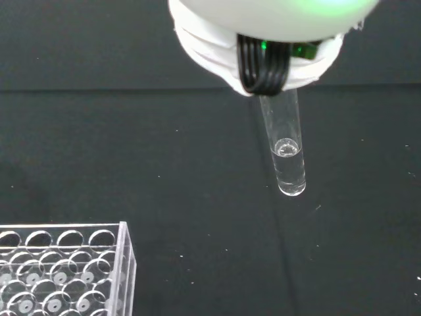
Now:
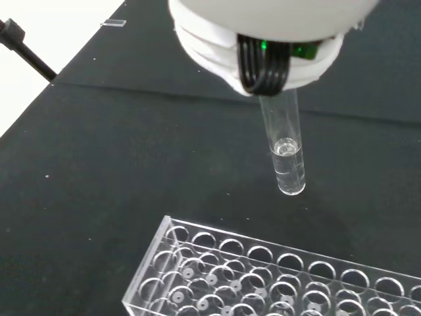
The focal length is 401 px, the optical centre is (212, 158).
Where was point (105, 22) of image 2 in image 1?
out of view
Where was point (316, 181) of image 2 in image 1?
[22, 154]
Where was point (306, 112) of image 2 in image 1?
[22, 88]
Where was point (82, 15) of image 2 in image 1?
out of view
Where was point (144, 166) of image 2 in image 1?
out of view
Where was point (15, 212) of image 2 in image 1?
out of view
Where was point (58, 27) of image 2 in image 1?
out of view
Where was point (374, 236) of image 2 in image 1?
[73, 193]
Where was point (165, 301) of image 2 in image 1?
out of view
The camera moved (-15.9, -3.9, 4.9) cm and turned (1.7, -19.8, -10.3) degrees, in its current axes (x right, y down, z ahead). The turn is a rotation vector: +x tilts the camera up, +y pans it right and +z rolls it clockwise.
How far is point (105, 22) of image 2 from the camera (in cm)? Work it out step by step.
Same point in image 1: out of view, so can't triangulate
Estimated depth ≈ 73.4 cm
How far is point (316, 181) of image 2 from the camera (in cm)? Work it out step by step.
Same point in image 1: (22, 154)
Lens distortion: small
Corrected for the turn = (22, 154) rotated by (-1.7, 19.8, 10.3) degrees = (175, 147)
Disparity in x = 175 - 316 = -141 px
Pixels from centre = 175 - 212 = -37 px
Depth = (focal length × move right - pixels from centre × move ahead) / disparity = (401 × (-15.9) - (-37) × 4.9) / (-141) = (-6375.9 - (-181.3)) / (-141) = -6194.6 / (-141) = 43.9 cm
